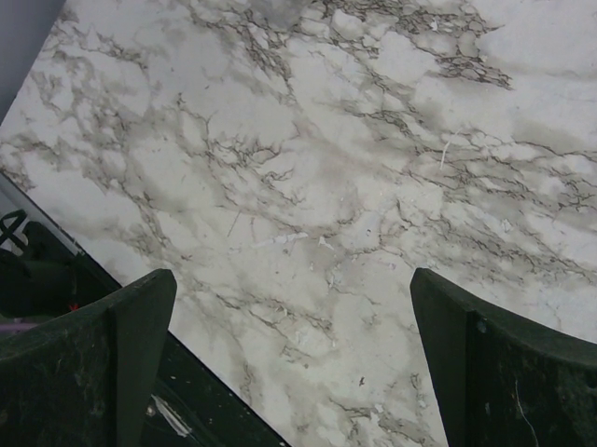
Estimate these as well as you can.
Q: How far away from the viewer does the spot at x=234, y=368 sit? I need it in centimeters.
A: approx. 40.5 centimeters
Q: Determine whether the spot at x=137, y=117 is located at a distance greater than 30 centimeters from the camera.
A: yes
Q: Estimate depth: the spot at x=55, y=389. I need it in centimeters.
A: approx. 7.9 centimeters
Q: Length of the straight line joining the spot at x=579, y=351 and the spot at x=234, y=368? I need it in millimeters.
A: approx. 374 millimeters
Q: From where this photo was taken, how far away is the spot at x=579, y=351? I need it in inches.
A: approx. 2.8 inches
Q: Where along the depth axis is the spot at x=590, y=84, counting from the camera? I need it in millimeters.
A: approx. 316 millimeters
